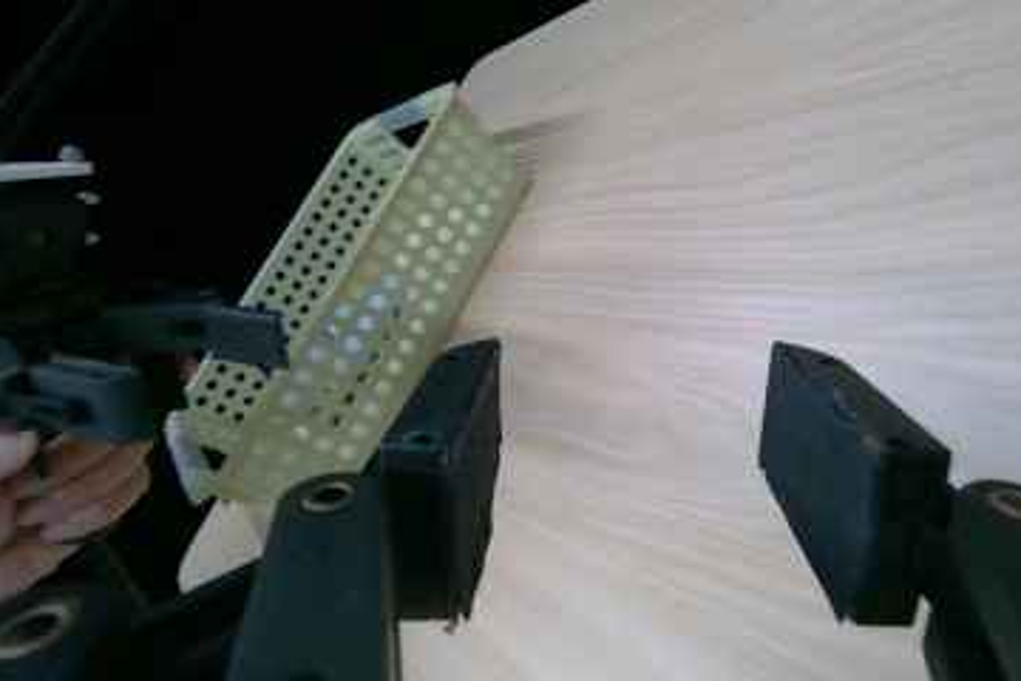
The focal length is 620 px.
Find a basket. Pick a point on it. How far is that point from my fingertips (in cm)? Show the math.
Where the fingertips would meet: pixel (620, 387), depth ≈ 11.2 cm
Basket: pixel (375, 262), depth ≈ 37.3 cm
Ahead = object depth − fingertip depth = 37.3 − 11.2 = 26.1 cm
Right of the fingertips ≈ -12.7 cm
Down from the fingertips ≈ -5.7 cm
Total distance = √(ahead² + right² + down²) = √(26.1² + (-12.7)² + (-5.7)²) = 29.6 cm
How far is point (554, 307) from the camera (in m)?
0.341
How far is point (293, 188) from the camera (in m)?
0.962
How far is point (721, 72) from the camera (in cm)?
33.8
